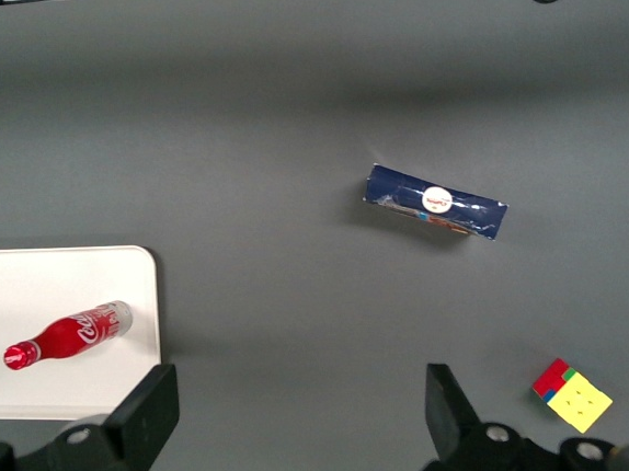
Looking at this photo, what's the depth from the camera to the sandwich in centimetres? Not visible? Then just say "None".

None

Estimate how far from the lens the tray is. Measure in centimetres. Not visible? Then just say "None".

approx. 66.1 cm

